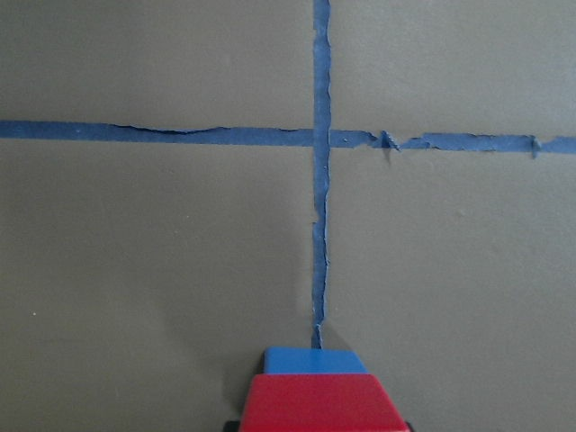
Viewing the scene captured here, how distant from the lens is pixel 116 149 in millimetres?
231

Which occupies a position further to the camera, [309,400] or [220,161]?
[220,161]

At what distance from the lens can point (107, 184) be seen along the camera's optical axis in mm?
231

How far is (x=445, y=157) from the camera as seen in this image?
0.24m

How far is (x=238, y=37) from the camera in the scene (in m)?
0.24

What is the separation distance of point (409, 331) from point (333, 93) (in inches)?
5.61

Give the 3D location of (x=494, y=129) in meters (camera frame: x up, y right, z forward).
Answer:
(0.052, 0.120, 0.244)

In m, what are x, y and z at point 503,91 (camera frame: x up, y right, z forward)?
(0.075, 0.126, 0.245)

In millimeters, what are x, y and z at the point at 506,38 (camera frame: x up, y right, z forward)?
(106, 128, 246)

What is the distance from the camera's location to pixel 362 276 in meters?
0.24

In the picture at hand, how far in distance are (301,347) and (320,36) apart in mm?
177

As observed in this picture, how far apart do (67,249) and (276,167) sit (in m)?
0.12

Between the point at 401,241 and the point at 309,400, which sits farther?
the point at 401,241

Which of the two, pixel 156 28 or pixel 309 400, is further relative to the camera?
pixel 156 28

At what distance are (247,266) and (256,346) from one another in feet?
0.15

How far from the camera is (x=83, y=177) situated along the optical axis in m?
0.23

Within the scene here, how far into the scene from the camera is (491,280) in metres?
0.24

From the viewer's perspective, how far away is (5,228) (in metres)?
0.23

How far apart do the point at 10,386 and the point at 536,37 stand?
358 mm

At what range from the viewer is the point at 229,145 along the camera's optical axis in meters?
0.23

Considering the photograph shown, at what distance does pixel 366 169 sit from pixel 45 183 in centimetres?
17.8
